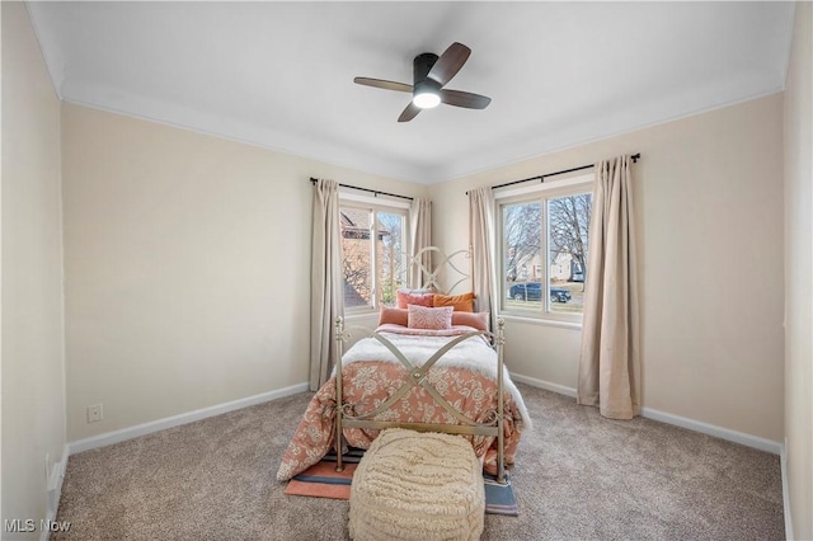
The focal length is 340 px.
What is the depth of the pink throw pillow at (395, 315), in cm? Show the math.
Edge pixels: (379, 316), (407, 316)
True size ≈ 28.8 cm
Size in the image = 407 - 379 = 28 px
Depth = focal length · true size / size in the image = 340 · 28.8 / 28 = 349.7 cm
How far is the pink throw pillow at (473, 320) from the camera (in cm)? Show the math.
Edge pixels: (452, 320), (489, 321)
True size ≈ 36.7 cm
Size in the image = √((489 - 452)² + (321 - 320)²) = 37 px
Depth = focal length · true size / size in the image = 340 · 36.7 / 37 = 337.2 cm
